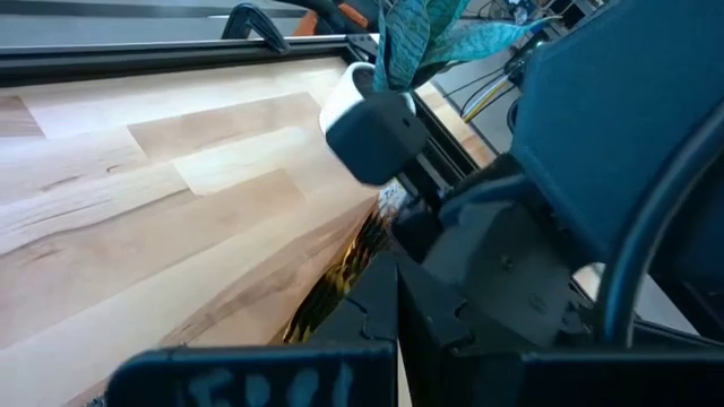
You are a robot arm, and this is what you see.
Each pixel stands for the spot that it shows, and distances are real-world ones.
The vector from point (529, 279) to point (675, 39) has a length of 3 inches.
Of point (515, 300) and point (328, 102), the one farther from the camera is point (328, 102).
Point (682, 78) has a depth from the camera of 3 inches.
Looking through the camera, point (675, 39) is about 3 inches away.
From the lens, point (406, 20) is about 13 inches away.
Seen from the camera, point (529, 279) lies at a depth of 5 inches.
The image puts point (6, 250) at a depth of 9 inches.
